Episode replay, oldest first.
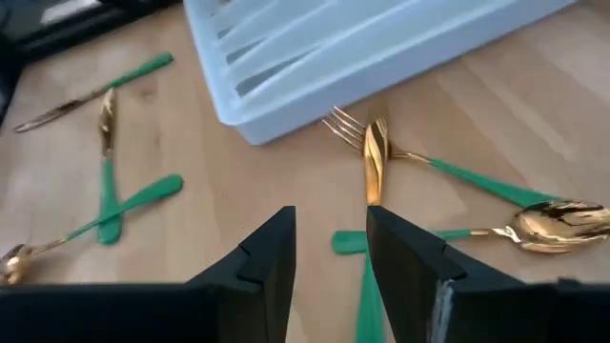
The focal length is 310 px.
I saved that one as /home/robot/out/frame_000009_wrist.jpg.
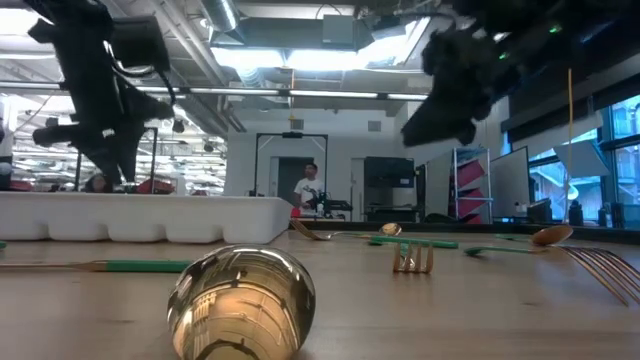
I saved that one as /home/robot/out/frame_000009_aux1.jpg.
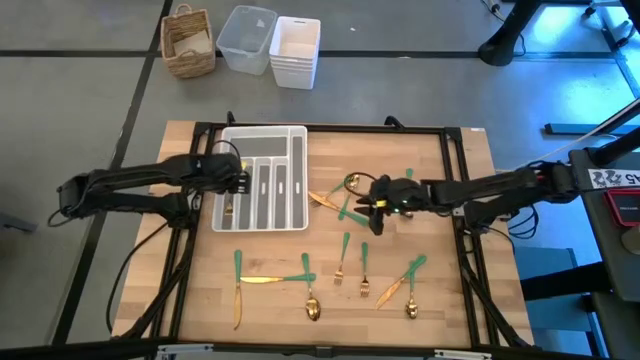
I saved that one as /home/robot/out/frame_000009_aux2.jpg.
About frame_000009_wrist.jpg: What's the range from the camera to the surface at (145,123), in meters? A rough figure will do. 0.36
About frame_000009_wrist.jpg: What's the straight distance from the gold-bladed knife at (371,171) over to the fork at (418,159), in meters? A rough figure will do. 0.04
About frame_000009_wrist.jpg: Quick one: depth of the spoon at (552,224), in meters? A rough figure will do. 0.20
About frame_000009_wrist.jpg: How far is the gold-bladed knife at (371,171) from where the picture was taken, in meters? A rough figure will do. 0.25
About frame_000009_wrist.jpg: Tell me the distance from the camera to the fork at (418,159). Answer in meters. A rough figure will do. 0.25
